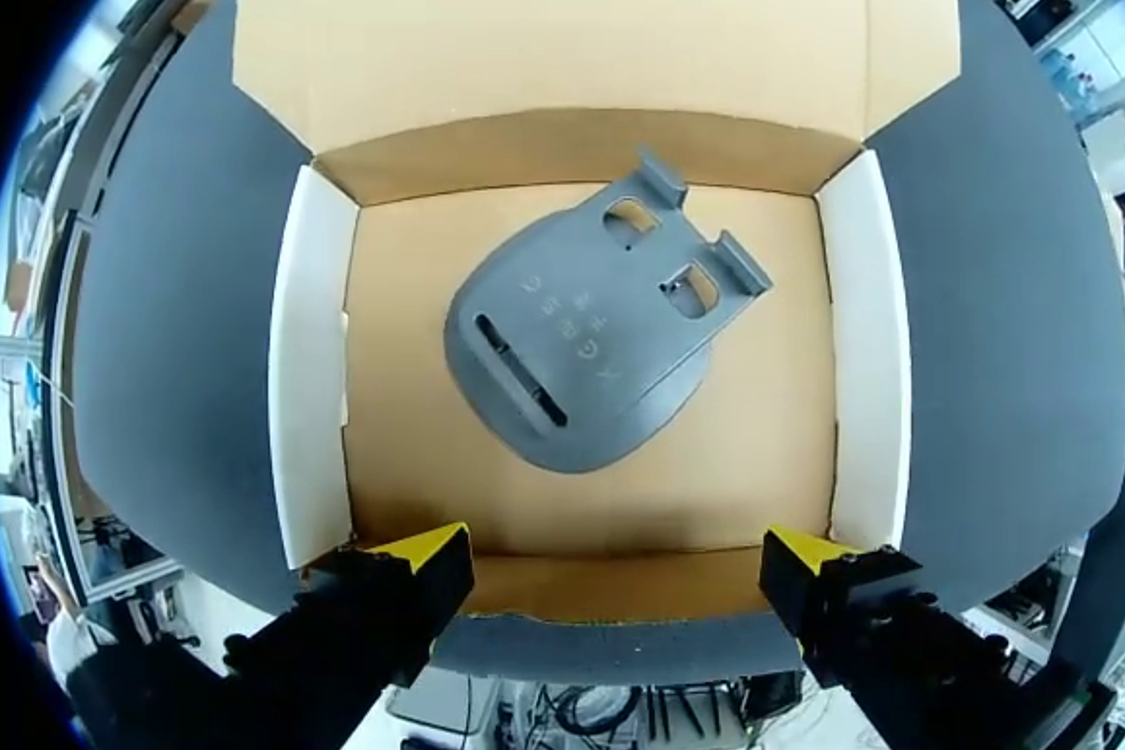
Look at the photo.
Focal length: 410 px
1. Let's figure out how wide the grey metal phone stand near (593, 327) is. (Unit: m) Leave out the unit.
0.089
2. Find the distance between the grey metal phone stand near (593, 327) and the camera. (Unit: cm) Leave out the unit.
11.6
